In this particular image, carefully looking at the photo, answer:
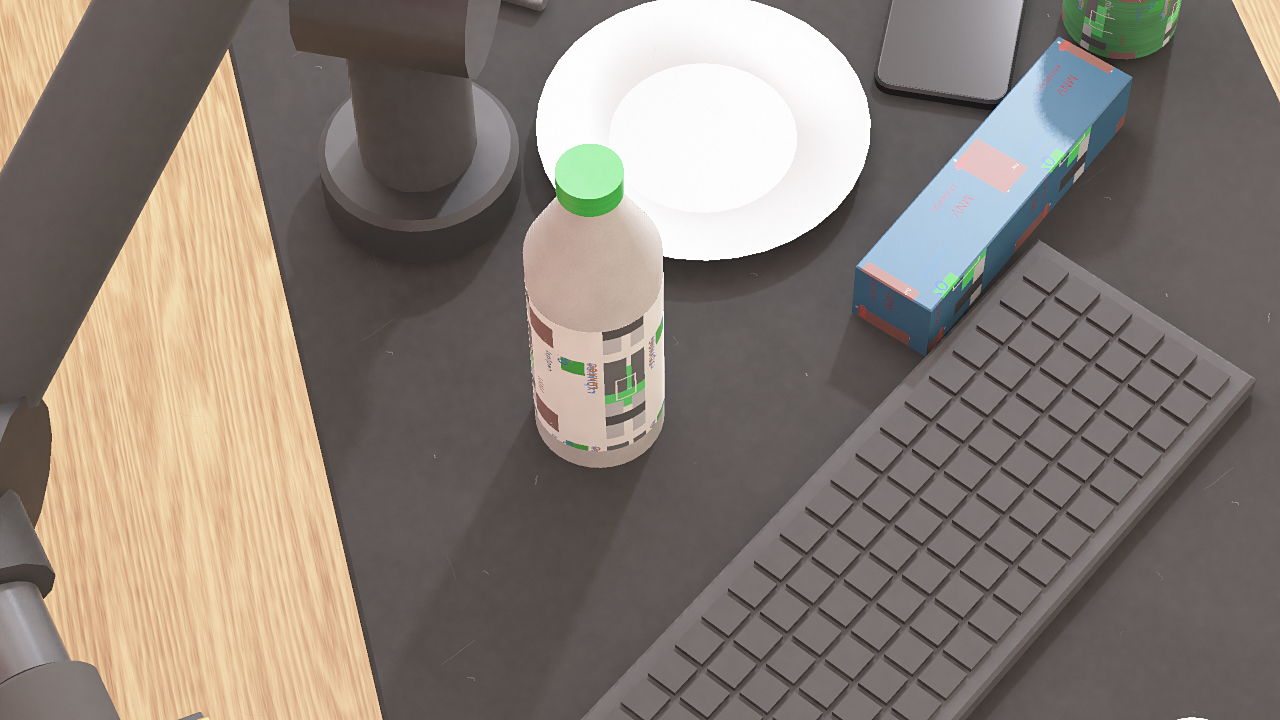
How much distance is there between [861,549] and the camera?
4.678ft

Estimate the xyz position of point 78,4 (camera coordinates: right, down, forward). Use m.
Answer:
(-0.470, -0.297, 2.573)

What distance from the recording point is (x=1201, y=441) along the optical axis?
1.458 metres

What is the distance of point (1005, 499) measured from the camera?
1.436m

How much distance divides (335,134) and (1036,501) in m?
0.395

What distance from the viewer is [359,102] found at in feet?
4.844

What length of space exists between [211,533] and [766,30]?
33.25 inches

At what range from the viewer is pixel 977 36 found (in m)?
1.601

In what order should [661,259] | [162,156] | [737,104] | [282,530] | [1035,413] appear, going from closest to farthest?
1. [162,156]
2. [661,259]
3. [1035,413]
4. [737,104]
5. [282,530]

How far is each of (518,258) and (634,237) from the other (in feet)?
0.642

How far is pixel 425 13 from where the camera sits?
4.571 ft

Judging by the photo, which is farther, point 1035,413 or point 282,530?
point 282,530

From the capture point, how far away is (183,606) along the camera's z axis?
2.255m

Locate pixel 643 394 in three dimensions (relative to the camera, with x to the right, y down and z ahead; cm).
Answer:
(0.2, 1.6, 143.0)

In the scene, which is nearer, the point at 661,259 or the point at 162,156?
the point at 162,156

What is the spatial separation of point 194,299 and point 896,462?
1.068m

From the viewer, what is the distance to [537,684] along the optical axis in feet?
4.610
